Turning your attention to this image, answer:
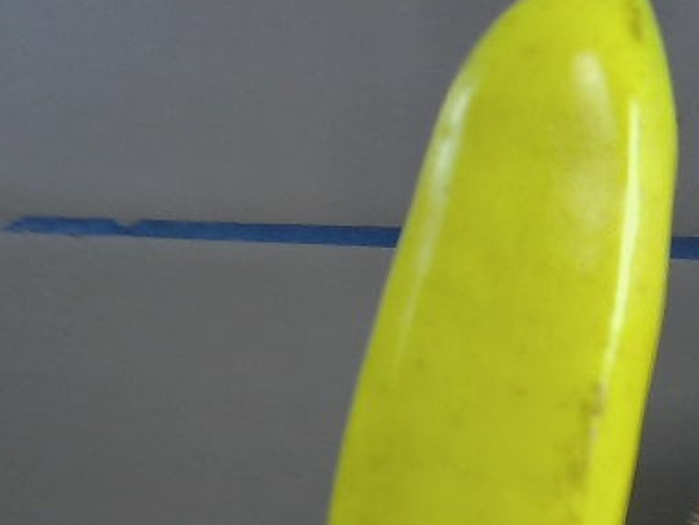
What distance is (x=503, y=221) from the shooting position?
12.5cm

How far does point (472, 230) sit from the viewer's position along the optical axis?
0.13 meters

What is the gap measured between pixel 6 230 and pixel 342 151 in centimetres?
21.4

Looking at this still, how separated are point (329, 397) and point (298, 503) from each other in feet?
0.19

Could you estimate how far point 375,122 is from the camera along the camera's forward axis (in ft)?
1.43

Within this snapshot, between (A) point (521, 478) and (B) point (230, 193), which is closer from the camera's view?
(A) point (521, 478)

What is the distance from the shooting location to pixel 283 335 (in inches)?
17.27

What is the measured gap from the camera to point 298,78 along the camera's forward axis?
455mm

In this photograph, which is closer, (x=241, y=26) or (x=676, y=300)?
(x=676, y=300)

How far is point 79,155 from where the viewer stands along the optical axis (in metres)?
0.50

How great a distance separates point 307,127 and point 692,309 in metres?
0.21

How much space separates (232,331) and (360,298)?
2.90 inches

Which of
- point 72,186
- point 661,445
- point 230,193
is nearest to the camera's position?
point 661,445

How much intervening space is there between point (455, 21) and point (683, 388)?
0.21 m

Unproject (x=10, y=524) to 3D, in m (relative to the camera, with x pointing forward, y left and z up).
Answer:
(0.482, 0.196, -0.151)

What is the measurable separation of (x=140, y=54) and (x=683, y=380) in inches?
13.28

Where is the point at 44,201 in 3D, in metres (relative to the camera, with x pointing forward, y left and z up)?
(0.501, 0.178, 0.036)

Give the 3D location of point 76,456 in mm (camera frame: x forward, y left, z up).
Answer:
(472, 154, -109)

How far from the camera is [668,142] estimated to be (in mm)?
132

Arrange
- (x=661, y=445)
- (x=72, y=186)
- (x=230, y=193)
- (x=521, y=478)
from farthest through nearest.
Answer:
(x=72, y=186)
(x=230, y=193)
(x=661, y=445)
(x=521, y=478)

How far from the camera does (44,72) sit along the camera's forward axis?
512 millimetres

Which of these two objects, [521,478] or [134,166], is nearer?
[521,478]

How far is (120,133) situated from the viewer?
489 mm
